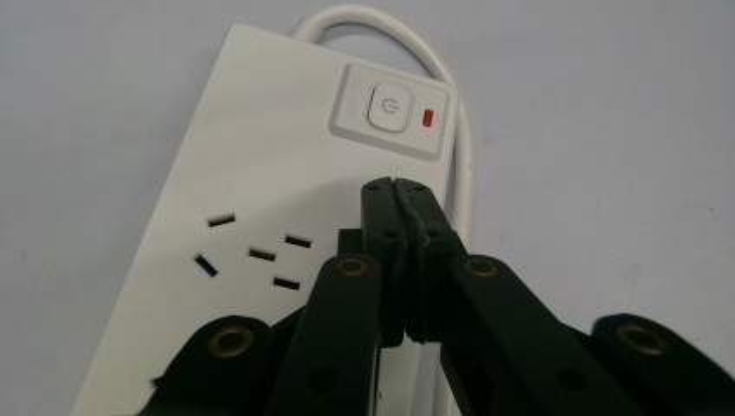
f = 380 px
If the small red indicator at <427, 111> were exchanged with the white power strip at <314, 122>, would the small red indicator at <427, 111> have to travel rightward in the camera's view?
no

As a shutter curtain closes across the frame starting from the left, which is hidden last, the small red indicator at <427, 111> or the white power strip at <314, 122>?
the small red indicator

